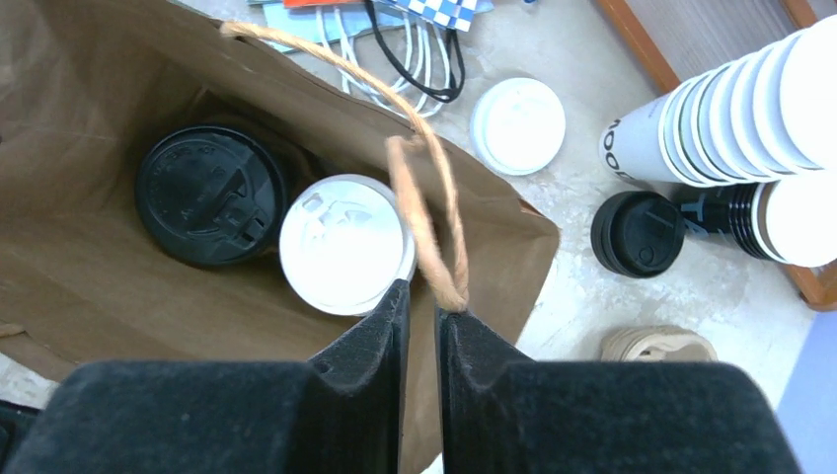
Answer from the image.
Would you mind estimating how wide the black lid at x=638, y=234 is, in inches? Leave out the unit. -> 3.5
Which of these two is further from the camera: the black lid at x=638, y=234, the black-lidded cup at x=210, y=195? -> black lid
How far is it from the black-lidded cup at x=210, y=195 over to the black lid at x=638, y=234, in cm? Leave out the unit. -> 37.2
